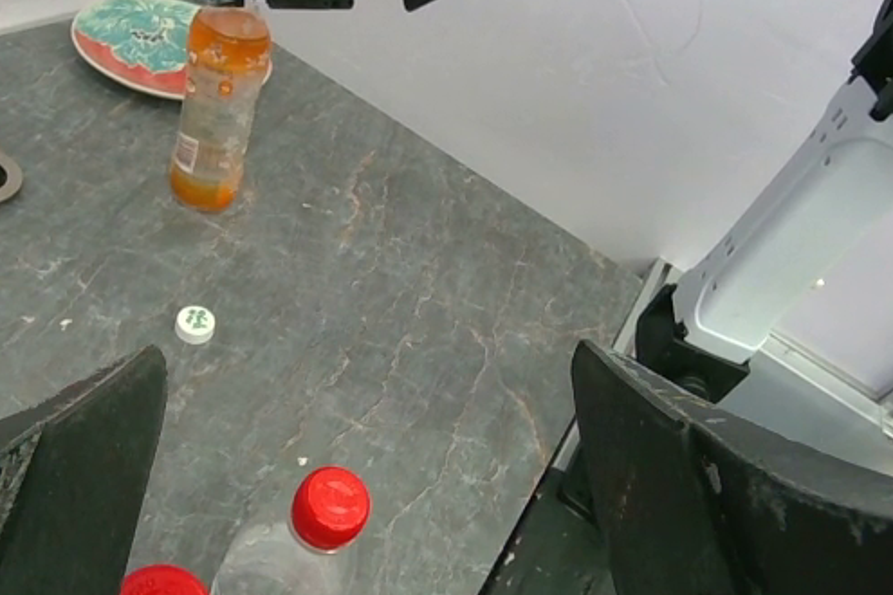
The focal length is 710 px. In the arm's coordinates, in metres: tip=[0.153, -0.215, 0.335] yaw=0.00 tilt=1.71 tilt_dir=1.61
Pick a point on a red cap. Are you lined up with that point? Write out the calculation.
Red cap: pixel (332, 502)
Spot straight below the gripper: below the picture
Offset right in the picture ≈ 0.031 m
Offset up in the picture ≈ 0.056 m
Picture right, in the arm's axes = (cos(yaw), sin(yaw)) = (cos(0.00), sin(0.00)) = (1.000, 0.000)
Picture up, in the arm's axes = (-sin(yaw), cos(yaw)) = (0.000, 1.000)
Move = offset right × picture right + offset up × picture up = 0.031 × (1.000, 0.000) + 0.056 × (0.000, 1.000) = (0.031, 0.056) m
New position = tip + move = (0.153, -0.215) + (0.031, 0.056) = (0.184, -0.159) m
Length of the move = √(0.031² + 0.056²) = 0.064 m
Lined up (within 0.02 m)? 0.064 ≥ 0.02, so no
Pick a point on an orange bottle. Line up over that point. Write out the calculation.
Orange bottle: pixel (228, 45)
Spot straight below the gripper: below the picture
Offset right in the picture ≈ -0.070 m
Offset up in the picture ≈ 0.419 m
Picture right, in the arm's axes = (cos(yaw), sin(yaw)) = (cos(0.00), sin(0.00)) = (1.000, 0.000)
Picture up, in the arm's axes = (-sin(yaw), cos(yaw)) = (0.000, 1.000)
Move = offset right × picture right + offset up × picture up = -0.070 × (1.000, 0.000) + 0.419 × (0.000, 1.000) = (-0.070, 0.419) m
New position = tip + move = (0.153, -0.215) + (-0.070, 0.419) = (0.083, 0.204) m
Length of the move = √((-0.070)² + 0.419²) = 0.425 m
Lined up before moving (within 0.02 m)? 0.425 ≥ 0.02, so no
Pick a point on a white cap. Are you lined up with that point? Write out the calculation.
White cap: pixel (195, 321)
Spot straight below the gripper: below the picture
Offset right in the picture ≈ -0.047 m
Offset up in the picture ≈ 0.285 m
Picture right, in the arm's axes = (cos(yaw), sin(yaw)) = (cos(0.00), sin(0.00)) = (1.000, 0.000)
Picture up, in the arm's axes = (-sin(yaw), cos(yaw)) = (0.000, 1.000)
Move = offset right × picture right + offset up × picture up = -0.047 × (1.000, 0.000) + 0.285 × (0.000, 1.000) = (-0.047, 0.285) m
New position = tip + move = (0.153, -0.215) + (-0.047, 0.285) = (0.106, 0.070) m
Length of the move = √((-0.047)² + 0.285²) = 0.289 m
Lined up (within 0.02 m)? 0.289 ≥ 0.02, so no
